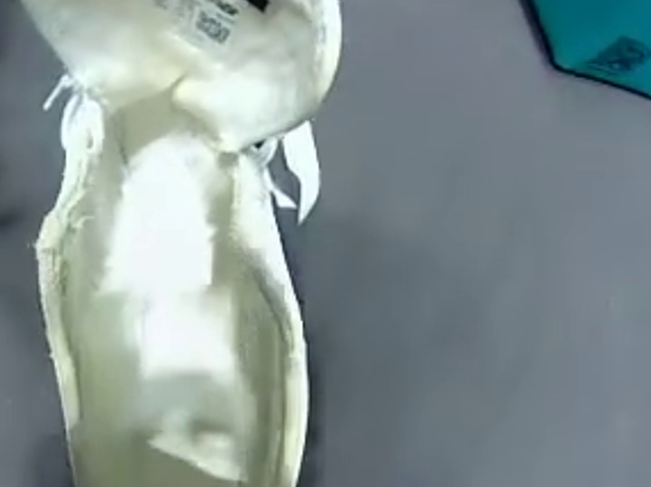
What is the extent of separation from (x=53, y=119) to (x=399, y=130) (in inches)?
7.29

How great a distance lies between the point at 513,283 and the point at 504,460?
97mm

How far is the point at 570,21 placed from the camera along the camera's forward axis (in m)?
0.271

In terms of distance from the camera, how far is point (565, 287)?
0.265 m

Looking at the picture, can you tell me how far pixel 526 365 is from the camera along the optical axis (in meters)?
0.250

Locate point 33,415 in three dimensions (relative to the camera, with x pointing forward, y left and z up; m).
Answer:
(0.191, 0.140, -0.080)

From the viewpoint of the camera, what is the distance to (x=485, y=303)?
0.251 m

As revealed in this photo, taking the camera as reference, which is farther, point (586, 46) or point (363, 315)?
point (586, 46)

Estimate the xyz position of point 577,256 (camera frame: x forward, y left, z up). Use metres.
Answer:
(0.271, -0.157, -0.001)

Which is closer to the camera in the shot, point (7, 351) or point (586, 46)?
point (7, 351)

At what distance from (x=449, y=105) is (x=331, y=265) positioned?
0.122 m

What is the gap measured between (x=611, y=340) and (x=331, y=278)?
0.189 metres

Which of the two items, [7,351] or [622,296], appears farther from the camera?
[622,296]

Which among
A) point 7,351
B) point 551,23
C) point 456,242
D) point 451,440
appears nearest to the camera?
point 7,351

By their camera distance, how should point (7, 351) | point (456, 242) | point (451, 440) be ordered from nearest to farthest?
point (7, 351)
point (451, 440)
point (456, 242)

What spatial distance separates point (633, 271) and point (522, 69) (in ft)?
0.489

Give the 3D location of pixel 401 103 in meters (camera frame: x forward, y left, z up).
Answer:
(0.264, -0.045, 0.079)

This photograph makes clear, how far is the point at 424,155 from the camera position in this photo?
0.261m

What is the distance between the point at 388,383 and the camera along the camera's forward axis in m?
0.231

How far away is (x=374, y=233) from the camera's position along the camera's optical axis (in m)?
0.245

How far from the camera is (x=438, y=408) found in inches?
9.22

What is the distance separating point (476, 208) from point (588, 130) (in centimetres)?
12.2

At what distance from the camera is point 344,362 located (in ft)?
0.750
